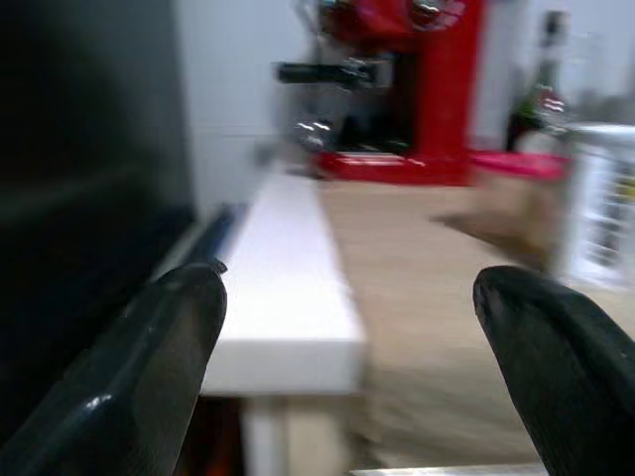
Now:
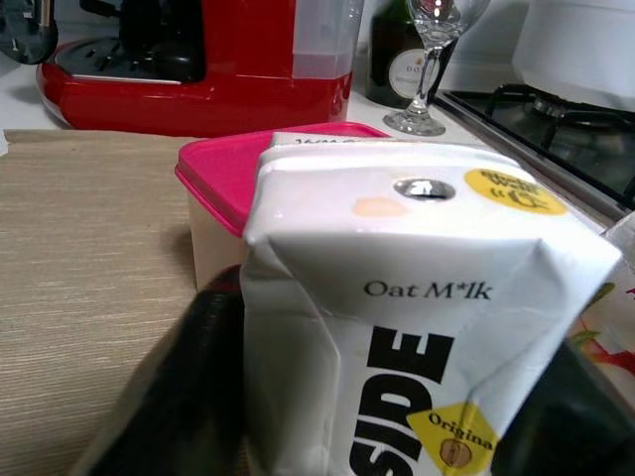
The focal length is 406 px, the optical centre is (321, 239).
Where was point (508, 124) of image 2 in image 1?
hidden
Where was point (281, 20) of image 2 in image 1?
[461, 115]
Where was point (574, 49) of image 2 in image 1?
out of view
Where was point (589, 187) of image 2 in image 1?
out of view
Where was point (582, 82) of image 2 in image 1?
out of view
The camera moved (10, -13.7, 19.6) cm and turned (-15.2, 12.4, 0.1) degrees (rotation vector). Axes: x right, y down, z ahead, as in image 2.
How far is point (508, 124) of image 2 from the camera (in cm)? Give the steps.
Match in image 1: hidden, so can't triangulate
Depth: about 42.7 cm
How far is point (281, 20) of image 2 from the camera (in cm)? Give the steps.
Match in image 1: (461, 115)
Lens distortion: small
Corrected for the turn = (461, 115) rotated by (15.2, -12.4, -0.1) degrees = (379, -6)
Disparity in x = 379 - 281 = 98 px
Pixels from centre = 379 - 321 = 58 px
Depth = (focal length * move right - pixels from centre * move ahead) / disparity = (406 * 10 - 58 * 19.6) / 98 = (4060 - 1136.8) / 98 = 2923.2 / 98 = 29.8 cm
